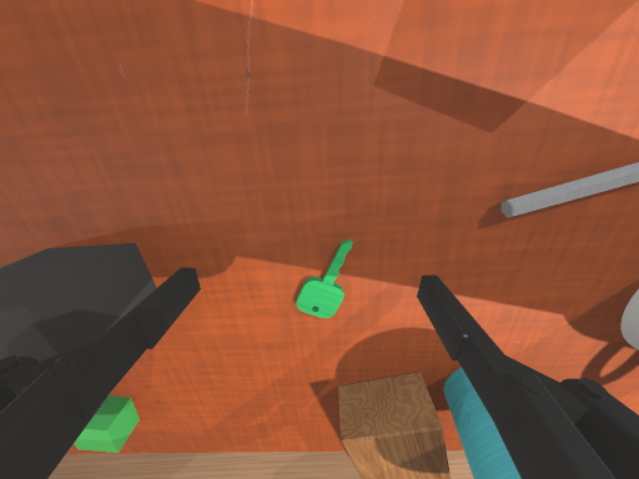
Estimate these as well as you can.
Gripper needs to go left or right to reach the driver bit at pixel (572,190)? It's right for the driver bit at pixel (572,190).
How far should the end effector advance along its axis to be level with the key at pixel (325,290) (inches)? Approx. 0.2 inches.
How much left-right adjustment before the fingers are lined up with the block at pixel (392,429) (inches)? 1.9 inches to the right or so.
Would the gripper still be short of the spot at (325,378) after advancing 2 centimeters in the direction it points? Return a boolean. false
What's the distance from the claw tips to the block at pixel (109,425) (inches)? Looks like 7.0 inches.
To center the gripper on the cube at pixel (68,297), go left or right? For the cube at pixel (68,297), it's left.
